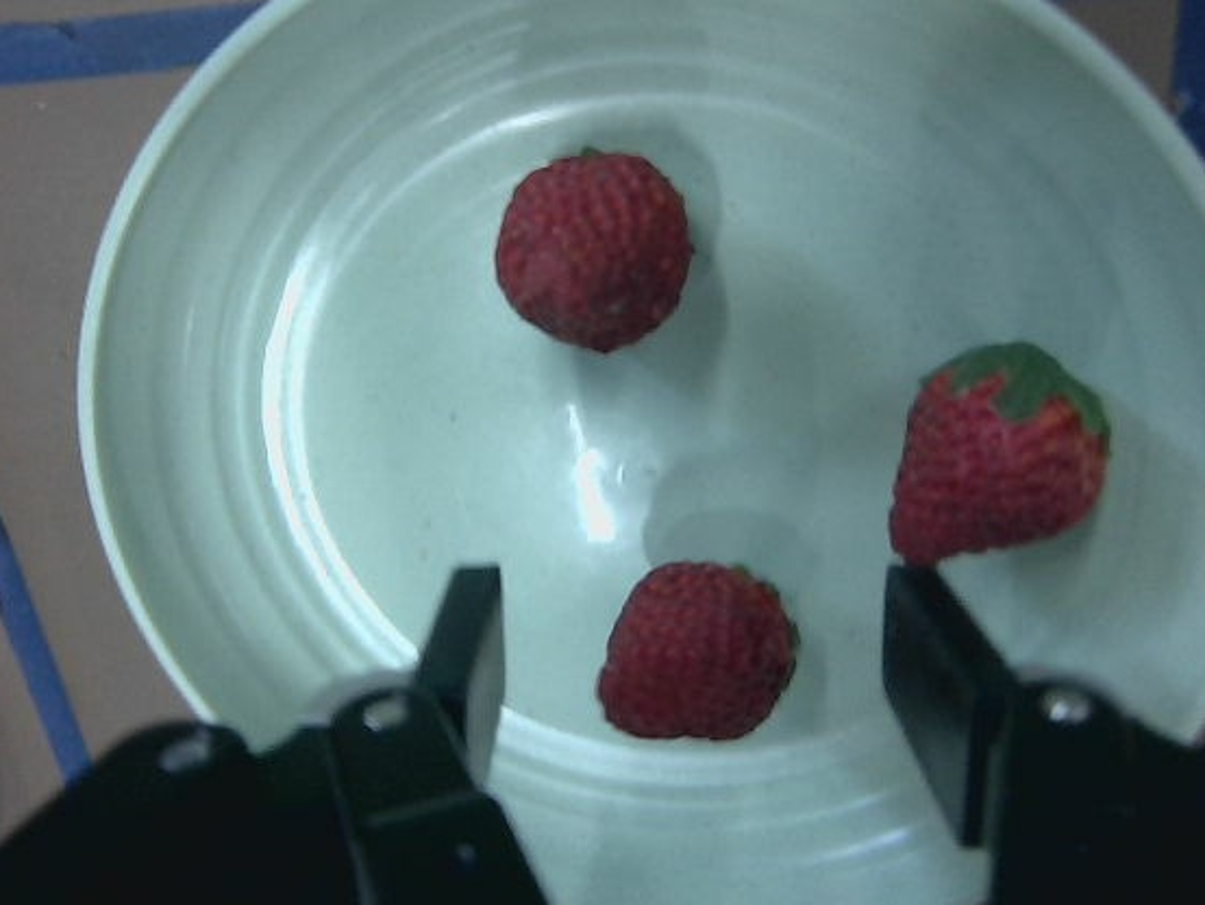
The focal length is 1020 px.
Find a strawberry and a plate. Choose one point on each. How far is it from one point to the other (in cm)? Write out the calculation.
Strawberry: at (1003, 464), depth ≈ 15.1 cm
Plate: at (921, 170), depth ≈ 15.6 cm
Offset in the image plane ≈ 4.6 cm
Depth offset = 15.6 − 15.1 = 0.5 cm
Total distance = √(offset in the image plane² + depth offset²) = √(4.6² + 0.5²) = 4.6 cm
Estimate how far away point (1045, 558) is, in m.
0.178
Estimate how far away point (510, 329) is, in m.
0.181
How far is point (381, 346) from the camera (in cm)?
18.5
